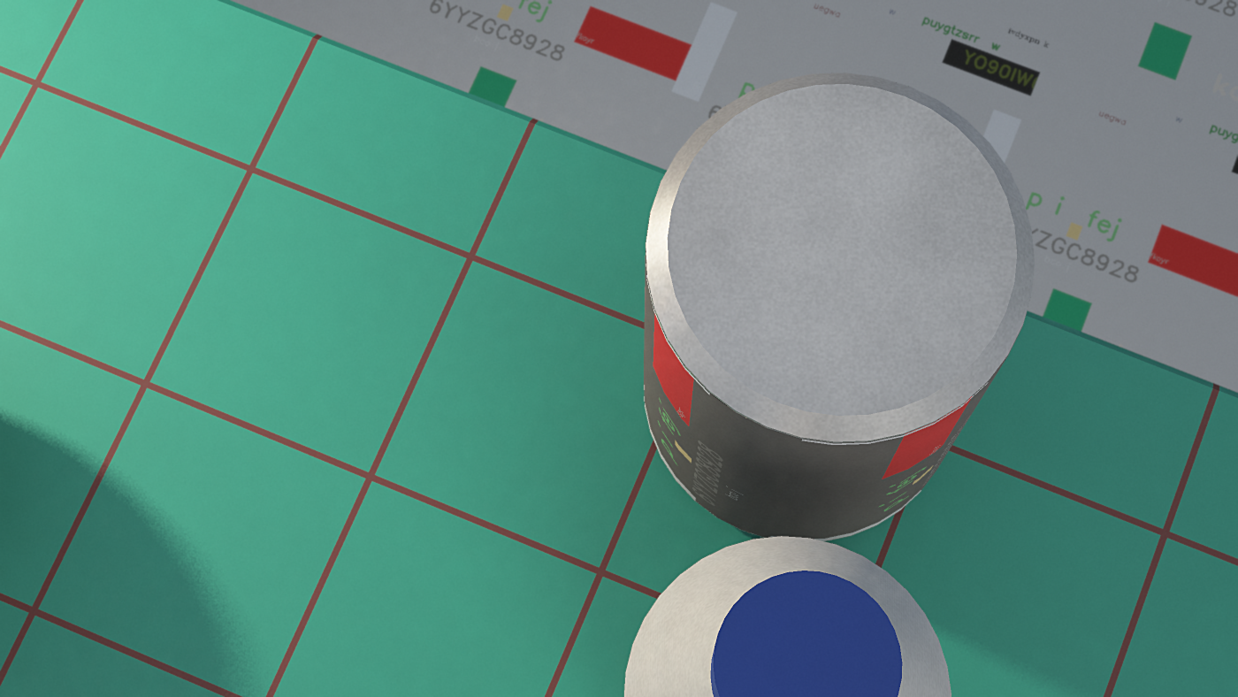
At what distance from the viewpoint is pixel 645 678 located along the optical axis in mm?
380

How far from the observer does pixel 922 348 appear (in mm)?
400

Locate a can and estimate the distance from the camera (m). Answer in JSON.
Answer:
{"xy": [827, 301], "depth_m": 0.403}

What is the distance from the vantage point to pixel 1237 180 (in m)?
1.422

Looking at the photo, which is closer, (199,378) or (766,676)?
(766,676)

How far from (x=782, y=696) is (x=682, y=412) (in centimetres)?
10.8

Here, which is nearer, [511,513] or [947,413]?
[947,413]

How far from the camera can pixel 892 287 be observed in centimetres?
40.4

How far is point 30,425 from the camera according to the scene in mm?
511

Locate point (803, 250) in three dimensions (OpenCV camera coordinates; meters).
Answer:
(0.035, -0.018, 0.406)

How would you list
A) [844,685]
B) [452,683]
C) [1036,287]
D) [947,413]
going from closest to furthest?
[844,685]
[947,413]
[452,683]
[1036,287]

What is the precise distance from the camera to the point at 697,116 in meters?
1.437

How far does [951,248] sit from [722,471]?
77 millimetres

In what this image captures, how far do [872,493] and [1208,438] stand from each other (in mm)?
104

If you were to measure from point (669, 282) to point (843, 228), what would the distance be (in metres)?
0.034

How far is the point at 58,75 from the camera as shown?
53.5 centimetres

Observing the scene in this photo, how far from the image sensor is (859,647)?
1.121ft

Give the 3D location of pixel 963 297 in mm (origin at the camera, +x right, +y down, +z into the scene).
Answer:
(65, -10, 403)
